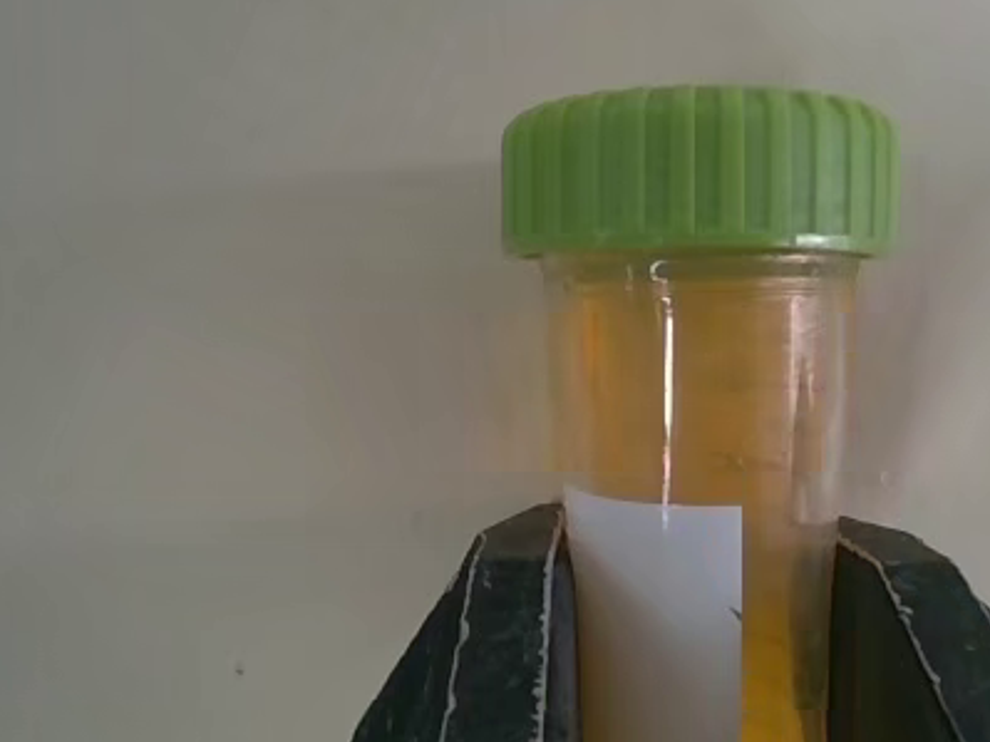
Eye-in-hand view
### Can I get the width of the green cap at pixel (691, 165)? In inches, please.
Just about 0.5in.

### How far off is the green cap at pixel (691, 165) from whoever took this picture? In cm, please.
The depth is 7.4cm.

